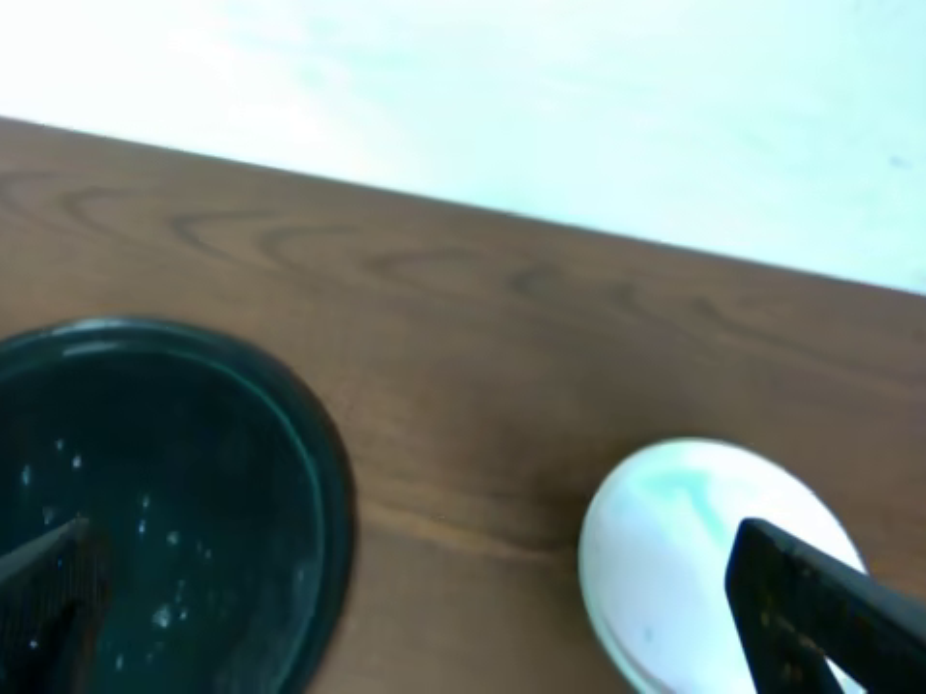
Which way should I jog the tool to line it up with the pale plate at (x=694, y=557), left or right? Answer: Right
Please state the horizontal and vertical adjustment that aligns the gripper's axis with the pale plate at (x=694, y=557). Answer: 19.3cm to the right, 23.6cm down
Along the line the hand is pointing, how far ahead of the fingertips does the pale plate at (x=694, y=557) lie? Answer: 25.4cm
